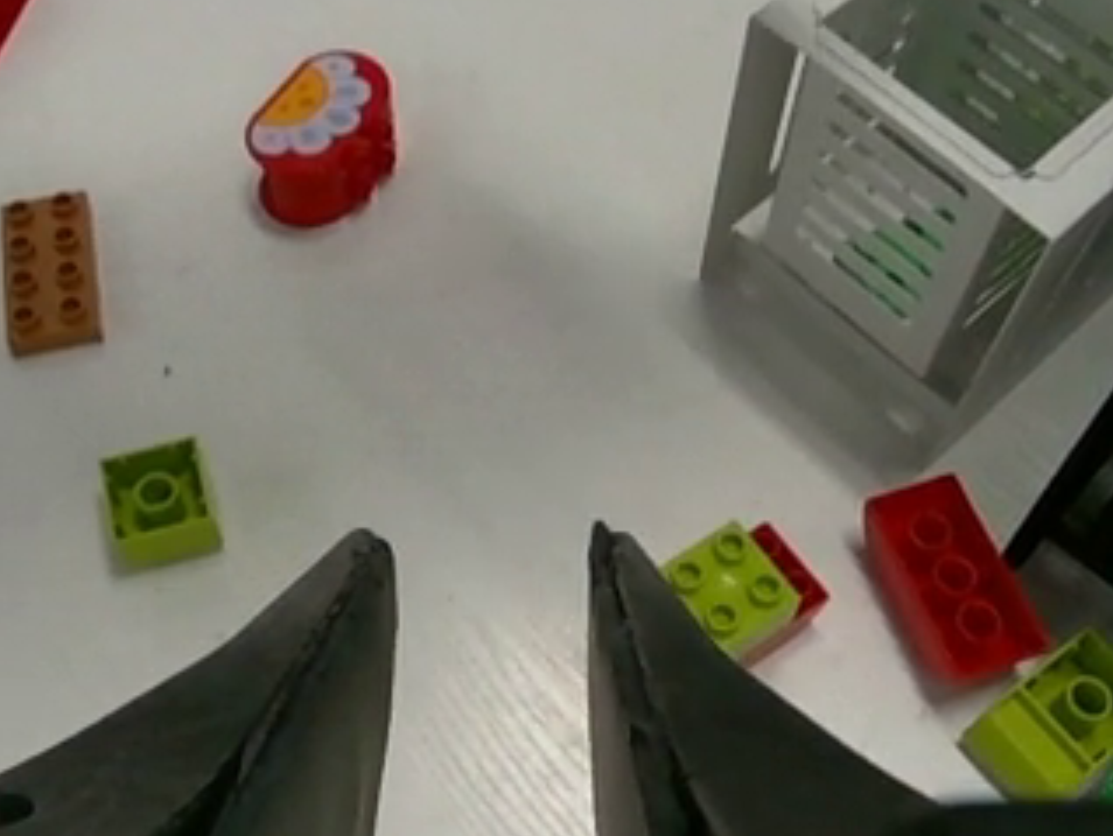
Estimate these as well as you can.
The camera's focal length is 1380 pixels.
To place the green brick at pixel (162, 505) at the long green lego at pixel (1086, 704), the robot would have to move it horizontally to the right in the image.
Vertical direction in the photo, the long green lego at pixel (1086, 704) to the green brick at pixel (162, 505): up.
